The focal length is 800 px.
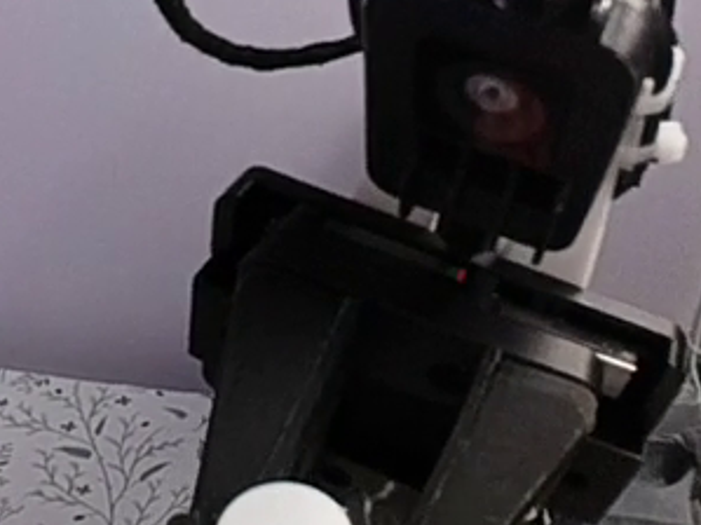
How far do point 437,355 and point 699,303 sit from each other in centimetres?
71.9

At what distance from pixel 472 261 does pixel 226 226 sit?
5.0 centimetres

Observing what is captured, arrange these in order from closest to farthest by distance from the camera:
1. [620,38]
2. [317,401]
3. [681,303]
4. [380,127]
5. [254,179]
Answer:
1. [620,38]
2. [380,127]
3. [317,401]
4. [254,179]
5. [681,303]

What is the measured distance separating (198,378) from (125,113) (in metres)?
0.286

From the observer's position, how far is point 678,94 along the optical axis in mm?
686

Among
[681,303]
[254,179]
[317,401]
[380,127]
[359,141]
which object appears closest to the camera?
[380,127]

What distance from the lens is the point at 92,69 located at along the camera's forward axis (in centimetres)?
67.5

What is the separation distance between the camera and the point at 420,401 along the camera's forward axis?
6.07 inches

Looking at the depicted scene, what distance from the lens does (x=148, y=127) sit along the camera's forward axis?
698 millimetres

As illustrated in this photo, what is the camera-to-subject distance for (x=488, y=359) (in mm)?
138

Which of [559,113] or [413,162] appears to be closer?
[559,113]

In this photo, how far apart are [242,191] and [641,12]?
9.8 centimetres

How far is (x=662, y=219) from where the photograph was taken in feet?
2.419

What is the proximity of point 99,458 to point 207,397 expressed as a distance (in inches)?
5.11

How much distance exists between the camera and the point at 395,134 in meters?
0.114

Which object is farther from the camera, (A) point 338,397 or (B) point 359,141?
(B) point 359,141

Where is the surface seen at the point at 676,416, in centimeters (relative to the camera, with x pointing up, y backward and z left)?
(-15.9, -74.6, -32.2)

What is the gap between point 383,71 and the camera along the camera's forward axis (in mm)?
103

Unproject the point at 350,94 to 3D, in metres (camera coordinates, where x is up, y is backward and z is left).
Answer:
(0.146, -0.686, -0.001)

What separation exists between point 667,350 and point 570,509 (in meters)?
0.044

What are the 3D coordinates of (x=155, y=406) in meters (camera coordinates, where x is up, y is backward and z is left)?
(-0.136, -0.720, 0.177)

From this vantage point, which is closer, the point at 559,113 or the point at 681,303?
the point at 559,113

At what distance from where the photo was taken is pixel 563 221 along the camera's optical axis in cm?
11.4
